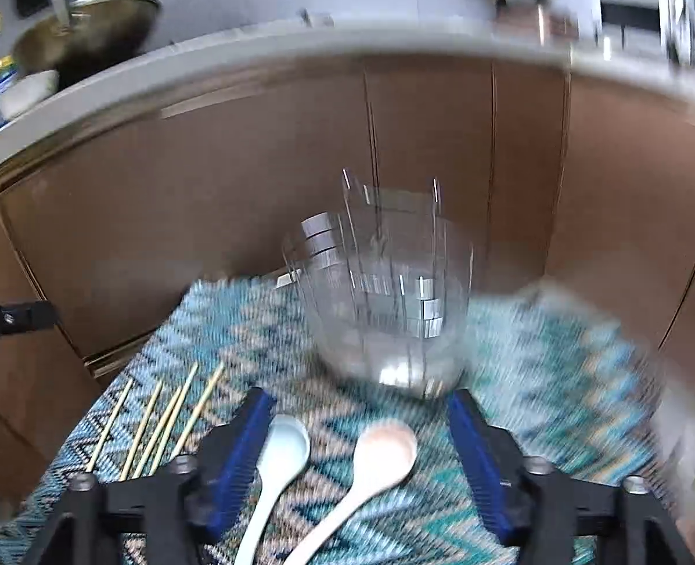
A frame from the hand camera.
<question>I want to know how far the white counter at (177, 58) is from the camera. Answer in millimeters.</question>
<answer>346 millimeters</answer>
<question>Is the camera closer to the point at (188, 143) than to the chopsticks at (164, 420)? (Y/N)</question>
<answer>N</answer>
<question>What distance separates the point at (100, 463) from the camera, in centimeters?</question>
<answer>27.1 centimeters</answer>
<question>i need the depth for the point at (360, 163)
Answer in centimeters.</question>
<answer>55.4 centimeters</answer>
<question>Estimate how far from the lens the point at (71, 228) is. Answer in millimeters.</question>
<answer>377 millimeters</answer>
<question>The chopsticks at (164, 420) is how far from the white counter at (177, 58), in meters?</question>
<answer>0.420 meters</answer>
